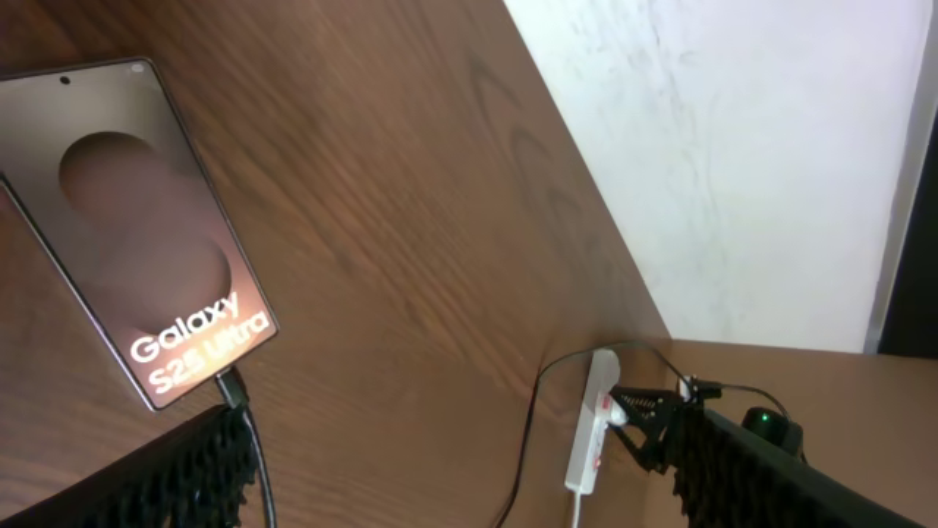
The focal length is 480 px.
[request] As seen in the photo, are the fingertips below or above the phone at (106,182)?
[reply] below
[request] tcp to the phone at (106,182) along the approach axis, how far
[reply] 14.2 centimeters
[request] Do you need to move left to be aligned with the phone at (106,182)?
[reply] yep
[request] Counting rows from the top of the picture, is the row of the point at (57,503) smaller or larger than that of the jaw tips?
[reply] larger
